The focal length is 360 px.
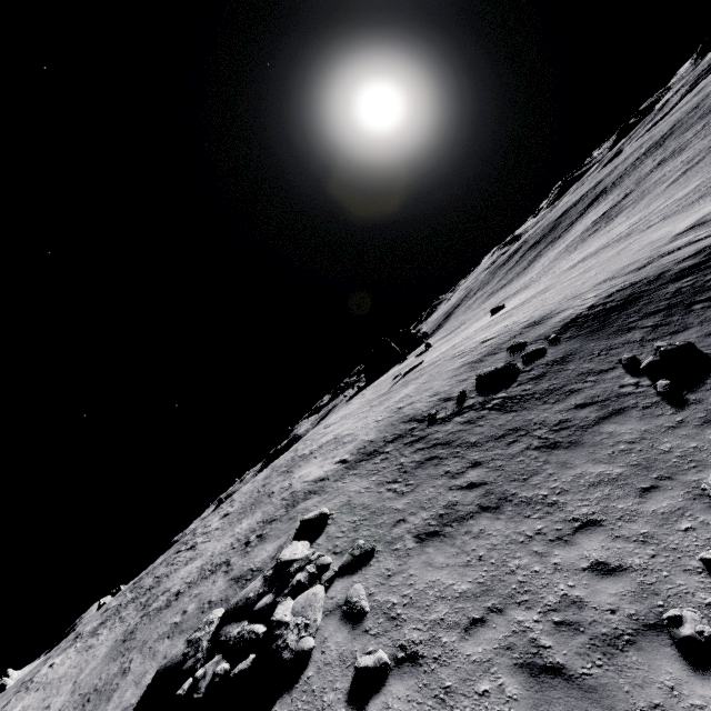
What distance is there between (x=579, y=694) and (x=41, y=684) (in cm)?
2298

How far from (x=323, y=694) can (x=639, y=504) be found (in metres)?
6.89

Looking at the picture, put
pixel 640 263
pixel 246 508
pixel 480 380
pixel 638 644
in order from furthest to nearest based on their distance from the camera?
pixel 246 508 → pixel 640 263 → pixel 480 380 → pixel 638 644

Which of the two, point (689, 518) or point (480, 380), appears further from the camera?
point (480, 380)

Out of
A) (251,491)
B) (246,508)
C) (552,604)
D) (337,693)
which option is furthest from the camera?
(251,491)

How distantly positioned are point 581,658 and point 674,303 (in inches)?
517

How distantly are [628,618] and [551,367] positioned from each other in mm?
10433

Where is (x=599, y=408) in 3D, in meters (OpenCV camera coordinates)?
(6.98, 1.51, 10.18)

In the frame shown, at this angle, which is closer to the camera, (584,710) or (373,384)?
(584,710)

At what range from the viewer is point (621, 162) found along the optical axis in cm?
7844

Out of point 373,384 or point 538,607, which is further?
point 373,384

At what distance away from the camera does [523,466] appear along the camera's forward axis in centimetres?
970

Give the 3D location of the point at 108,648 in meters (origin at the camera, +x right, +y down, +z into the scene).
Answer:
(-10.72, 12.70, 15.42)

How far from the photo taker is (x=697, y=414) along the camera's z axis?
7.99m

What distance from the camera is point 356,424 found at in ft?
83.6

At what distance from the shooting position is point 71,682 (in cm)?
1415

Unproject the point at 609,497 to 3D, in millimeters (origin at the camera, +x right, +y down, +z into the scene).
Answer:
(5208, 2906, 7293)

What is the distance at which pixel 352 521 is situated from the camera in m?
11.8

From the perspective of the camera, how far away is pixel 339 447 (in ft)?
72.9

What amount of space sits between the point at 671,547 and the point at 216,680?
371 inches

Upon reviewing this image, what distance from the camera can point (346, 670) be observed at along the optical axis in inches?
267

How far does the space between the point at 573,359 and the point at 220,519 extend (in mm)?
25350

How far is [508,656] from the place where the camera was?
18.2 ft
